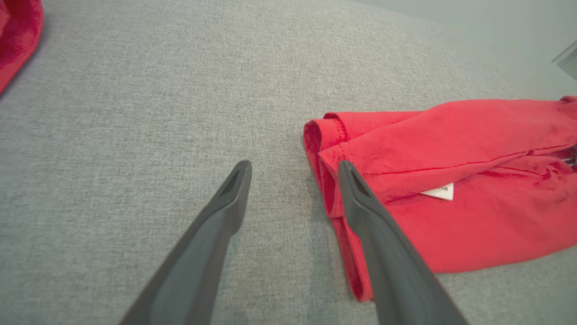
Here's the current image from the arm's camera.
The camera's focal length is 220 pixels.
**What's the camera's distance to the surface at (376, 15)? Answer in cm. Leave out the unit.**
29.4

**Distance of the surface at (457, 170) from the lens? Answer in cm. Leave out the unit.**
13.7

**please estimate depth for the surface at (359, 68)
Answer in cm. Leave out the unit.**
20.4

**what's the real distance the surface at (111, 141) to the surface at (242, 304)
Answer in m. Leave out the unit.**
0.115

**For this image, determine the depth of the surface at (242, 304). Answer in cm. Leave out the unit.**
10.5

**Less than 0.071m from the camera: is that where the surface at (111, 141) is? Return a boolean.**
False

